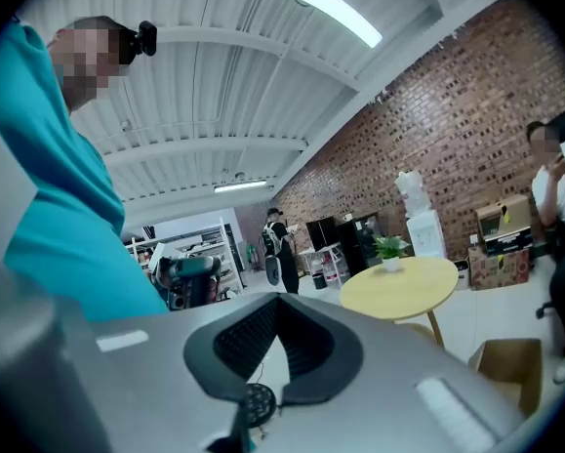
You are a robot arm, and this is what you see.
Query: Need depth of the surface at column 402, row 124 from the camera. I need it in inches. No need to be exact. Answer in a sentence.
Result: The z-distance from the camera to the surface at column 402, row 124 is 66 inches.
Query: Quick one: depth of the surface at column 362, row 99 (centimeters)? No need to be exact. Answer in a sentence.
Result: Along the camera's viewing axis, the surface at column 362, row 99 is 196 centimeters out.
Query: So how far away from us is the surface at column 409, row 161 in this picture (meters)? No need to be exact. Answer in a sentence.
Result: The depth of the surface at column 409, row 161 is 1.81 meters.
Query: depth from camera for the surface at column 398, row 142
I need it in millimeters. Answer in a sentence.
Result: From the viewpoint of this photo, the surface at column 398, row 142 is 1850 millimeters away.
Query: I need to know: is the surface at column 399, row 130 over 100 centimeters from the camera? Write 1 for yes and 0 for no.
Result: 1
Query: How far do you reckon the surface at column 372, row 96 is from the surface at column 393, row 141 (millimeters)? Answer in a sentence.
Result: Measured point to point, the surface at column 372, row 96 and the surface at column 393, row 141 are 910 millimeters apart.
